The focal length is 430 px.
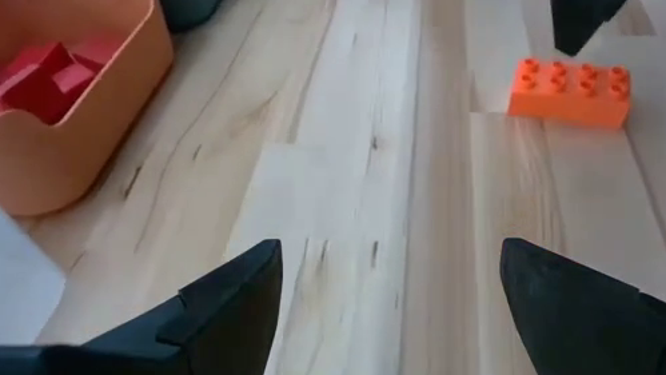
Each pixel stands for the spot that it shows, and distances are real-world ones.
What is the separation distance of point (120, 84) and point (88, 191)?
0.07 m

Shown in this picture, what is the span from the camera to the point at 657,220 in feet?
0.67

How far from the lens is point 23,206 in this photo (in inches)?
10.19

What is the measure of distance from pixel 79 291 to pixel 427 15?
313 mm

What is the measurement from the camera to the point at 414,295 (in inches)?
8.01

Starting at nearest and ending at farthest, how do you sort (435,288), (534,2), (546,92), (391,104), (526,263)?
(526,263) < (435,288) < (546,92) < (391,104) < (534,2)

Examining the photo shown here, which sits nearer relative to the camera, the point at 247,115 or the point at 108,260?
the point at 108,260

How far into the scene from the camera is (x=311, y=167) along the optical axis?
266mm

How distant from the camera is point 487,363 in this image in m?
0.18

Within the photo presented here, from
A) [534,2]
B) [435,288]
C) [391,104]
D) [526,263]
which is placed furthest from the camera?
[534,2]

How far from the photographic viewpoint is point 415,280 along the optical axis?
208 millimetres

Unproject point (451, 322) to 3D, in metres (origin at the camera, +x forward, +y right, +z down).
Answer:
(0.192, 0.054, 0.061)

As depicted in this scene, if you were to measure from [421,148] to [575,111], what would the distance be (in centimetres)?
9.2

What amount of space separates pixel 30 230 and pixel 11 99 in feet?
0.26

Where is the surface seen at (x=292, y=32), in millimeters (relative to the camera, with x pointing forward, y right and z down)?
(365, -33, -131)

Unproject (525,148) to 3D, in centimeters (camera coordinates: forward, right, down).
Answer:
(24.7, 11.2, -2.3)

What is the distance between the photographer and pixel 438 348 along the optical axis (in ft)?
0.61

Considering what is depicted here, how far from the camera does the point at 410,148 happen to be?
10.30 inches

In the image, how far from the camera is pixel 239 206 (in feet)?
0.84

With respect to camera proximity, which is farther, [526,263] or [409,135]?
[409,135]

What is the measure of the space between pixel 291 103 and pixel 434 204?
0.13 metres

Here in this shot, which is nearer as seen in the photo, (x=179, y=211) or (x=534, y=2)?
(x=179, y=211)

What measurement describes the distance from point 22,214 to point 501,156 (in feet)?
0.94
